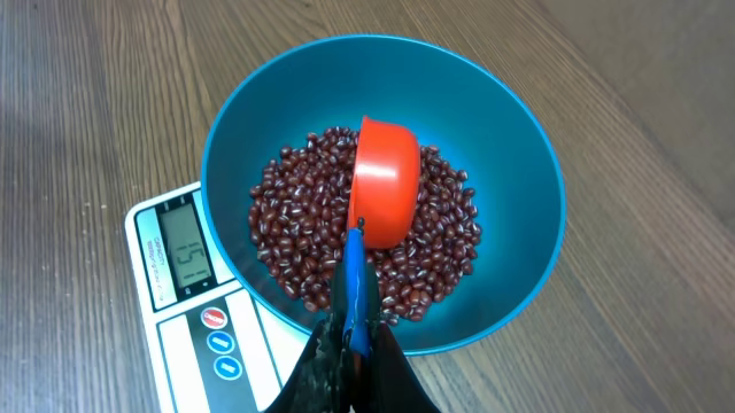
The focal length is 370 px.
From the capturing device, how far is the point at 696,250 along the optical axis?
0.297 m

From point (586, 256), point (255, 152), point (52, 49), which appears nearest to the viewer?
point (255, 152)

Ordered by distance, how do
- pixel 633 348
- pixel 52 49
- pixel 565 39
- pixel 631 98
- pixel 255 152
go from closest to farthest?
pixel 255 152, pixel 633 348, pixel 52 49, pixel 631 98, pixel 565 39

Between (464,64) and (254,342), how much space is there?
0.194 m

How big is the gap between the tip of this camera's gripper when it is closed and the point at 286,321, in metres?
0.051

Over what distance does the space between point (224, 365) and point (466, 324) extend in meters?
0.133

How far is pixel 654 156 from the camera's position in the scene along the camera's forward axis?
0.336m

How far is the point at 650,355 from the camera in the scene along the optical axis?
254 mm

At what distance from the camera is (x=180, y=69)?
0.312 metres

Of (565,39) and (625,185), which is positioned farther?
(565,39)

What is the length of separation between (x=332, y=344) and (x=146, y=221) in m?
0.207

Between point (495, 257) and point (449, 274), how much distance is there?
0.087ft

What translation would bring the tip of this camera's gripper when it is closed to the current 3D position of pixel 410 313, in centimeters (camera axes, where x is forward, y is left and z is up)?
(10.1, -2.4, -2.2)

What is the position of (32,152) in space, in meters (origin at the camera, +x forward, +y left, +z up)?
(0.263, 0.236, 0.038)

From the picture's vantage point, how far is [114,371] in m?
0.211

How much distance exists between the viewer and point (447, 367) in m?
0.234

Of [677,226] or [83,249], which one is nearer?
[83,249]

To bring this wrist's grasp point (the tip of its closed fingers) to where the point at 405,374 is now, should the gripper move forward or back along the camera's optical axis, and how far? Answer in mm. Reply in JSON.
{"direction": "back", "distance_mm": 29}

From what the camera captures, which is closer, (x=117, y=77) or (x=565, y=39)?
(x=117, y=77)

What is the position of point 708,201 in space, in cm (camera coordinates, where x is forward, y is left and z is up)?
(31.8, -29.6, 0.3)

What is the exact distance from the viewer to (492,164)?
0.222 metres

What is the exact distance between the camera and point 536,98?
35.0 cm

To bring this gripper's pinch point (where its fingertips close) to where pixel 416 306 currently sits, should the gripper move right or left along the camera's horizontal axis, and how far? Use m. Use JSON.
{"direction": "right", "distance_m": 0.028}

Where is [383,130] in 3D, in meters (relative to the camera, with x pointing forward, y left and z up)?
(0.173, -0.009, 0.035)

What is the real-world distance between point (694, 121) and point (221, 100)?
1.300 feet

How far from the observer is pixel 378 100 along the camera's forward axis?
0.237 m

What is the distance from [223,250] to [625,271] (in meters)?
0.289
